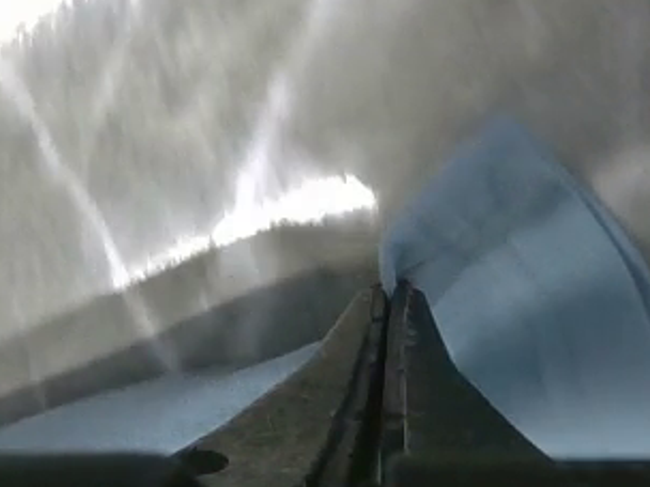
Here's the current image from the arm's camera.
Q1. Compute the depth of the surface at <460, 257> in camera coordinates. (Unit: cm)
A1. About 16.6 cm

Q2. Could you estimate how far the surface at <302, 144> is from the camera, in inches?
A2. About 6.2 in

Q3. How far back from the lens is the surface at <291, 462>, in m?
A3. About 0.076 m

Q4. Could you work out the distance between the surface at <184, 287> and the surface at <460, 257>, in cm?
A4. About 5.7 cm

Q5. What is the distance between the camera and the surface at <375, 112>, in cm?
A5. About 15.2 cm

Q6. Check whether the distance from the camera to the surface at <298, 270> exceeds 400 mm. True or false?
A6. False

